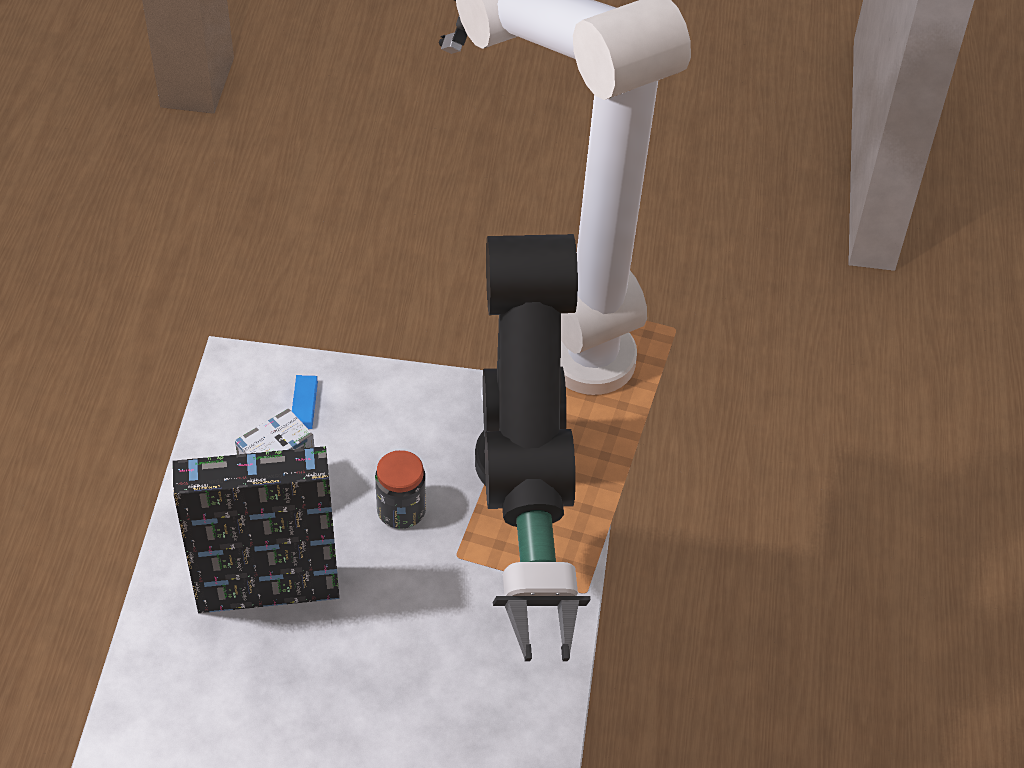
**Question:** How far away from the viewer does the box near (257, 528) sit?
**Answer:** 7.9 feet or so.

**Question:** What's the distance from my viewpoint to the block near (305, 399)?
**Answer:** The depth is 9.1 feet.

**Question:** dist the surface at (294, 341) to the box near (257, 528)?
**Answer:** It comes to 5.5 feet.

**Question:** From the camera, how far is the jar near (400, 489)?
**Answer:** 8.4 feet or so.

**Question:** Farther one, the surface at (310, 504) or the surface at (294, 341)?
**Answer:** The surface at (294, 341) is further away.

**Question:** The surface at (457, 43) closer than 6.2 feet to the lens? (yes/no)
**Answer:** no

**Question:** What's the camera's distance to the surface at (218, 573)?
**Answer:** Estimated at 8.1 feet.

**Question:** distance the block near (305, 399) and the jar near (400, 489)
**Answer:** Somewhere around 0.9 feet.

